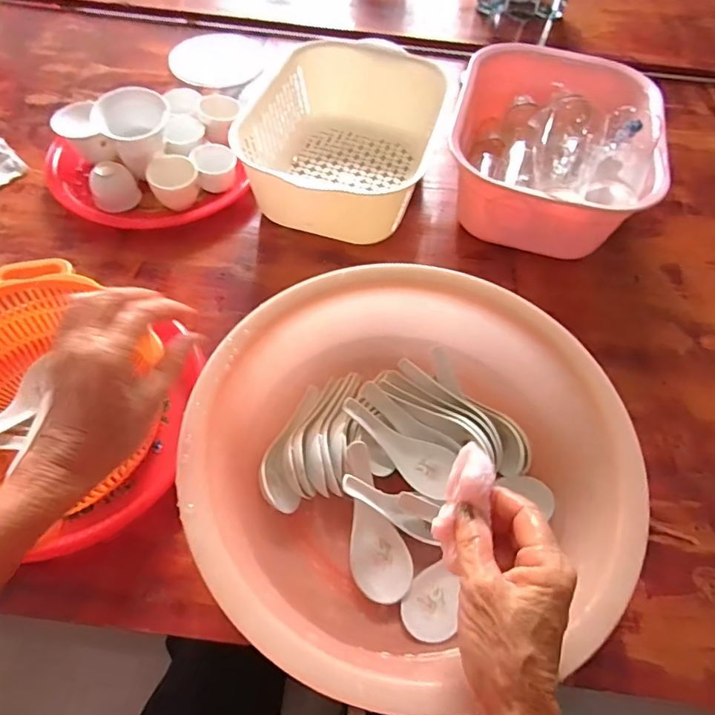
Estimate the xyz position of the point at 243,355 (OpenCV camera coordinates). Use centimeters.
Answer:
(-9.2, -0.1, 41.8)

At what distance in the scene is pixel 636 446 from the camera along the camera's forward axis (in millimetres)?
378

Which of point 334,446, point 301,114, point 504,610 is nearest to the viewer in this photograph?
point 504,610

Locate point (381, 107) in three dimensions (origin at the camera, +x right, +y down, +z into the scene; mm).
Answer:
(33, -346, 718)

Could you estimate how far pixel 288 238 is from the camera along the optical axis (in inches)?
24.60

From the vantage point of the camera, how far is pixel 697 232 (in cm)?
64.7

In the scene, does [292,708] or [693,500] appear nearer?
[693,500]

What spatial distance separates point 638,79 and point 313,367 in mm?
534

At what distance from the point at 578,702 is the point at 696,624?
1.190m

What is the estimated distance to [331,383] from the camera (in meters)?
0.495

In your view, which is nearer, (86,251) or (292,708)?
(86,251)

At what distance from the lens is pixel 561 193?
1.752ft

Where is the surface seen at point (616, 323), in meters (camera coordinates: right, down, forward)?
(0.282, -0.037, 0.564)

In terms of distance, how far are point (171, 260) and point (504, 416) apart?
40.4 cm

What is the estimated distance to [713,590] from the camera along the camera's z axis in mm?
430

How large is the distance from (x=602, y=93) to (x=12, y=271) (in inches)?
27.16

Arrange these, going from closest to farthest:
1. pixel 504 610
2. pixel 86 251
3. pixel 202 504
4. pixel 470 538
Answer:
pixel 504 610 < pixel 470 538 < pixel 202 504 < pixel 86 251

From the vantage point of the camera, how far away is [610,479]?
1.248 feet

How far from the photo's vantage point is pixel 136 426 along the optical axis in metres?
0.321

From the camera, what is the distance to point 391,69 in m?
0.691

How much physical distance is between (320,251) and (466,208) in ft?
0.581

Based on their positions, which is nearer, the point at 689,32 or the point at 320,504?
the point at 320,504

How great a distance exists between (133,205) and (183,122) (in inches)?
5.07
